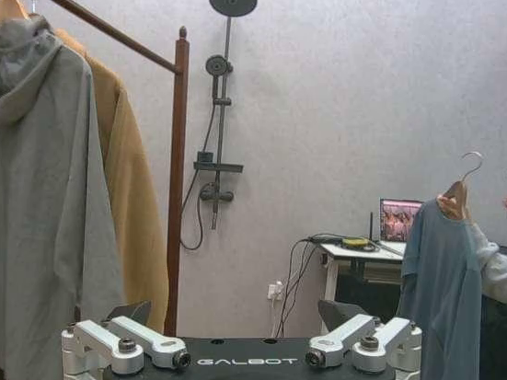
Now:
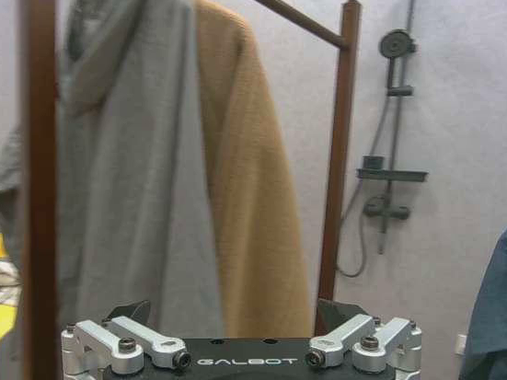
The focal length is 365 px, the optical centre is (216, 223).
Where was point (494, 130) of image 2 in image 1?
[284, 135]
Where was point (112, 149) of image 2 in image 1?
[32, 152]
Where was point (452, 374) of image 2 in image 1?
[266, 314]
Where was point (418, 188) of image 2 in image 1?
[238, 177]
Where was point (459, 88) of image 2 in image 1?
[262, 103]
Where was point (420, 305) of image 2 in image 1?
[243, 266]
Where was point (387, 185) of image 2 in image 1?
[216, 175]
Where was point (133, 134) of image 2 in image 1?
[49, 144]
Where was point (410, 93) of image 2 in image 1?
[230, 103]
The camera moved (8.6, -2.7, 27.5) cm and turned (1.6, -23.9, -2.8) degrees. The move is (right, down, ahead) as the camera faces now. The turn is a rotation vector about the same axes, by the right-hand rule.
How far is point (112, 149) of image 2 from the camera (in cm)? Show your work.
Match in image 1: (32, 152)
Lens distortion: small
With the camera's turn undone = (32, 152) rotated by (-1.6, 23.9, 2.8) degrees = (201, 165)
Shift in x = 201 - 112 = 89 px
Pixels from centre = 201 - 216 = -15 px
Depth = (focal length × move right - pixels from centre × move ahead) / shift = (365 × 8.6 - (-15) × 27.5) / 89 = (3139 - (-412.5)) / 89 = 3551.5 / 89 = 39.9 cm
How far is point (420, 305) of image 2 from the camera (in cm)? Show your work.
Match in image 1: (243, 266)
Lens distortion: small
With the camera's turn undone = (243, 266) rotated by (-1.6, 23.9, 2.8) degrees = (409, 288)
Shift in y = 288 - 305 = -17 px
Pixels from centre = 288 - 223 = 65 px
Depth = (focal length × move down - pixels from centre × move ahead) / shift = (365 × (-2.7) - 65 × 27.5) / (-17) = (-985.5 - 1787.5) / (-17) = -2773 / (-17) = 163.1 cm
